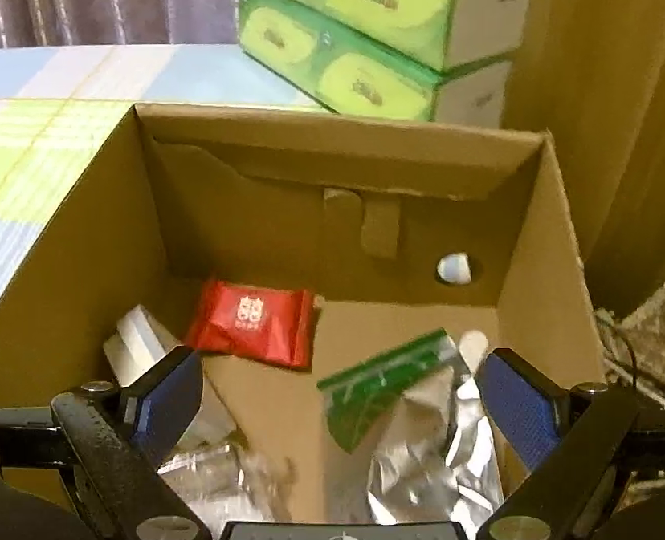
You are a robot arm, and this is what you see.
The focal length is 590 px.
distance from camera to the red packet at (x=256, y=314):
0.333 metres
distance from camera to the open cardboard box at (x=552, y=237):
0.250 metres
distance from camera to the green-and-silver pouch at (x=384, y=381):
0.283 metres
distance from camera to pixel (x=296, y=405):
0.319 metres
